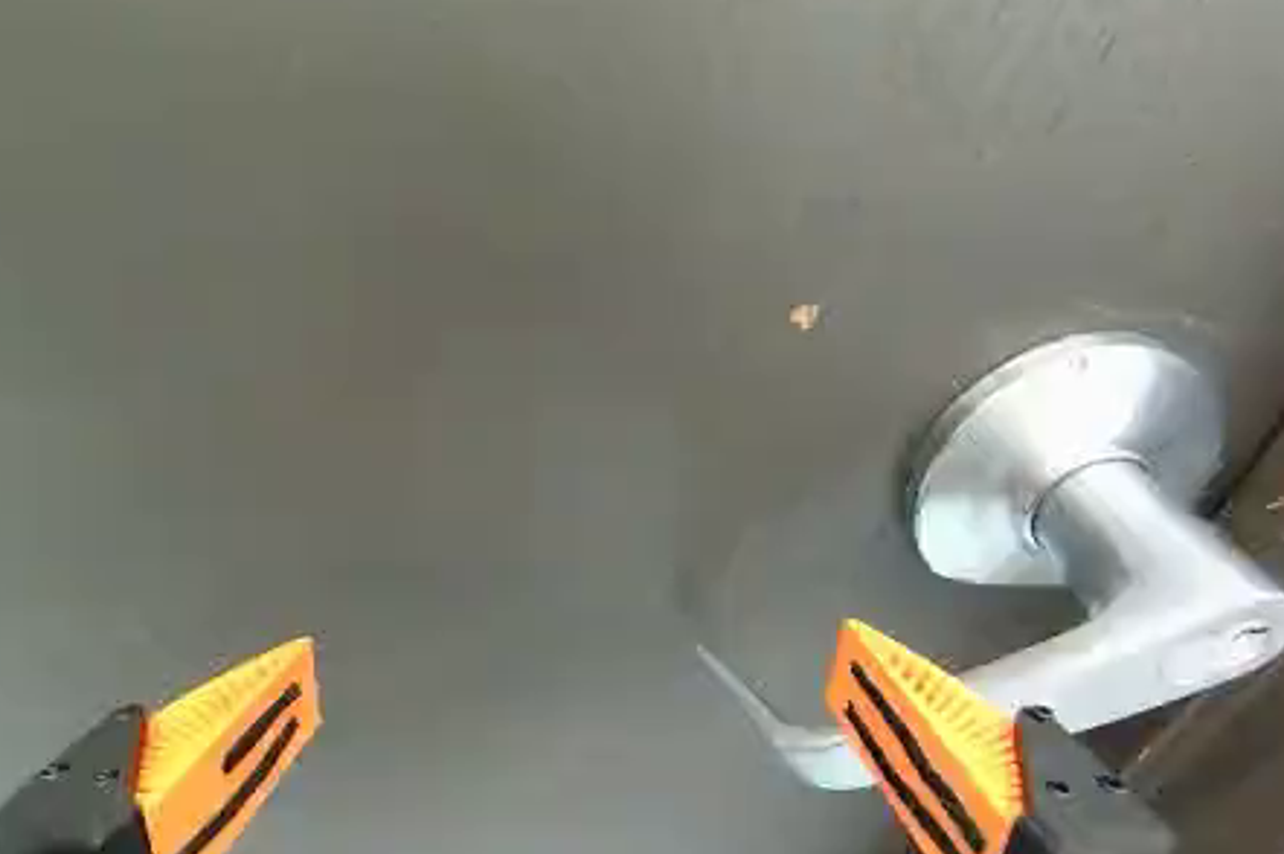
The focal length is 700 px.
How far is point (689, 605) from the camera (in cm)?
23.5
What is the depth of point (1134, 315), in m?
0.18
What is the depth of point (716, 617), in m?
0.24
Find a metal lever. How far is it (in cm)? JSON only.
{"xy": [1061, 474], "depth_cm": 19.1}
